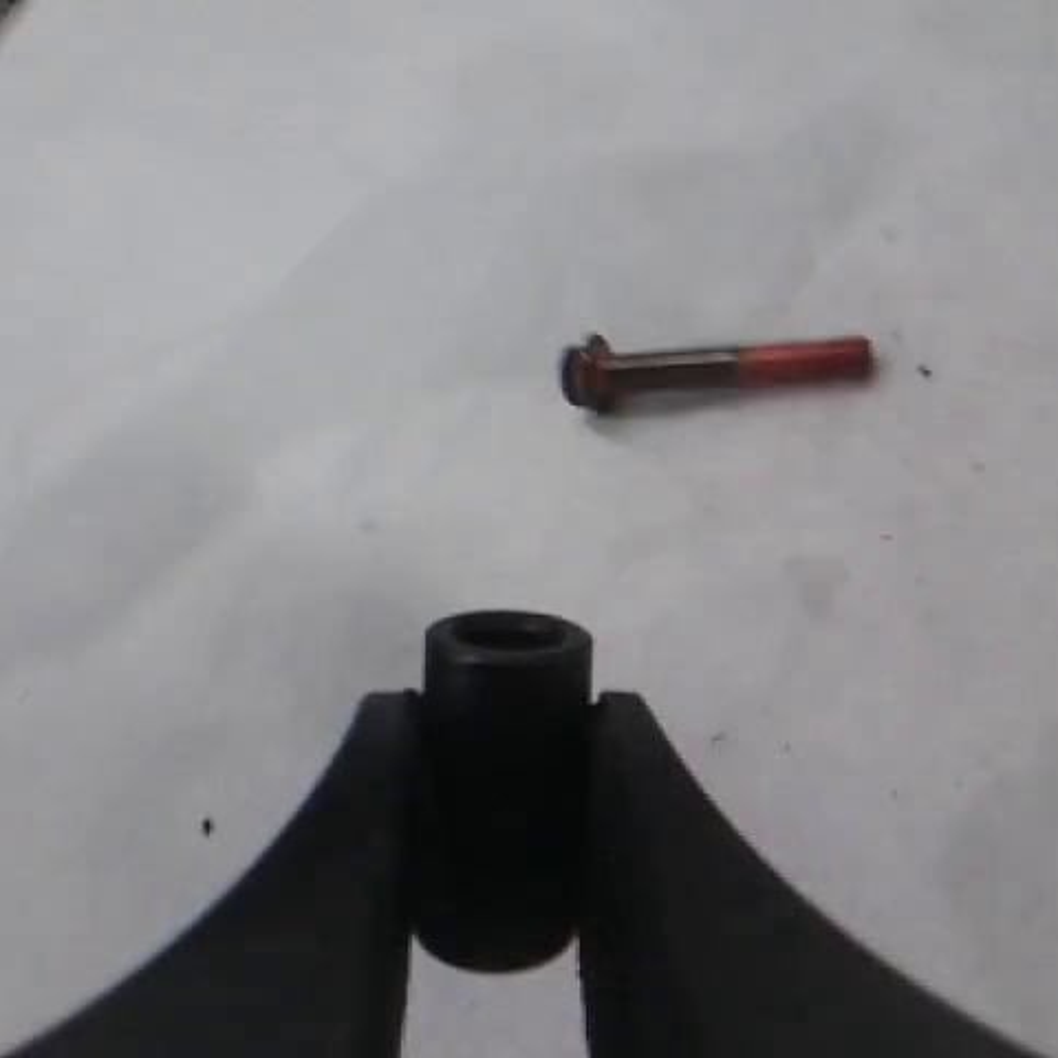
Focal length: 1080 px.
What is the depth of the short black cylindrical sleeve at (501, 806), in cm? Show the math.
Physical size ~ 3.6 cm
Edges: (497, 971), (507, 612)
Size in pixels = sqrt((507 - 497)**2 + (971 - 612)**2) = 359 px
Distance from the camera = focal length * physical size / size in pixels = 1080 * 3.6 / 359 = 10.8 cm
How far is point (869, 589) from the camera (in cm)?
21.6
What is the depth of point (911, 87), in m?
0.274
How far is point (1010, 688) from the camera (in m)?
0.196
